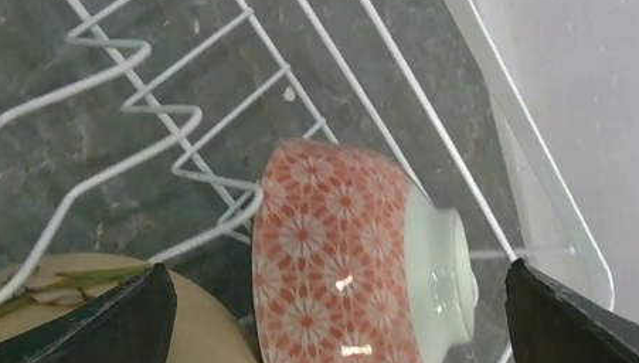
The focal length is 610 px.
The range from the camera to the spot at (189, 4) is 0.278 m.
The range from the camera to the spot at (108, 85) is 0.256 m.
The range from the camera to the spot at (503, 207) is 0.400 m.
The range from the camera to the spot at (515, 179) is 0.406 m.
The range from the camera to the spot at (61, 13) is 0.247 m.
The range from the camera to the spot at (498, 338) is 0.392 m.
